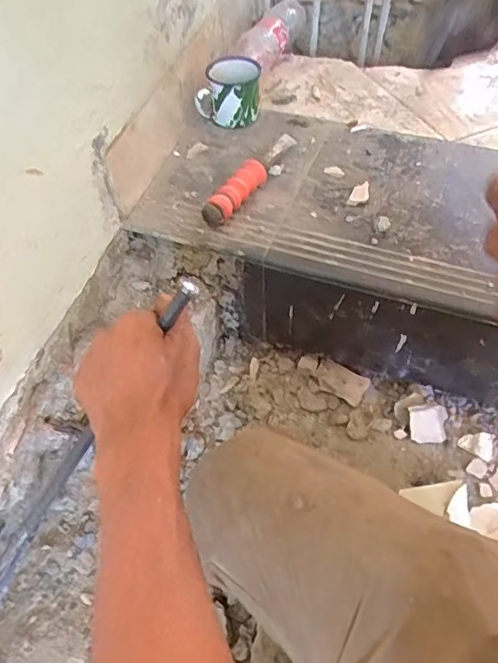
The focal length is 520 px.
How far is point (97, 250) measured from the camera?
1.936 ft

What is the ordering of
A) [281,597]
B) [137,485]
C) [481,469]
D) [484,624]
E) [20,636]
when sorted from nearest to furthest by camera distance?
[137,485], [484,624], [281,597], [20,636], [481,469]

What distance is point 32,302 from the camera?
19.57 inches

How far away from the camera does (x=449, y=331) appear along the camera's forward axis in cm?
56.9

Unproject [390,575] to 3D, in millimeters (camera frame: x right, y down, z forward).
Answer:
(108, 187, 397)

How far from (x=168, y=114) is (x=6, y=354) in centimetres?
39.9

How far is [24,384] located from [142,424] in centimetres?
22.8

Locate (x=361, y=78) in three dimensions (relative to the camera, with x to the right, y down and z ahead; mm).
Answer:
(178, -404, 826)

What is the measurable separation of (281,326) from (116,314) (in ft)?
0.690

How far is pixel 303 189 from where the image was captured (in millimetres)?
663

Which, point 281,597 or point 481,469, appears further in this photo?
point 481,469

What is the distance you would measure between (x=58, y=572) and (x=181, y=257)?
1.264 feet

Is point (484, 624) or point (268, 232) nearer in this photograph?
point (484, 624)

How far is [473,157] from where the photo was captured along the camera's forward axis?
0.692 m

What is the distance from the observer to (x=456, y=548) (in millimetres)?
408

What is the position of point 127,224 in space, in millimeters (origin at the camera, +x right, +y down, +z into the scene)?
(-150, -132, 640)

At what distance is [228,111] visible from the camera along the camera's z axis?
72.8 cm

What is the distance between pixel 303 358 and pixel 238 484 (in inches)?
11.66

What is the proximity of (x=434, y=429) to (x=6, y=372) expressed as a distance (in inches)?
19.94

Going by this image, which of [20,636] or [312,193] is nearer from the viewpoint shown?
[20,636]

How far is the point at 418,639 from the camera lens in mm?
376

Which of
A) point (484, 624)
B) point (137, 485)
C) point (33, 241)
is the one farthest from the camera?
point (33, 241)

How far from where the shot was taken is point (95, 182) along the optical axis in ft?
1.818
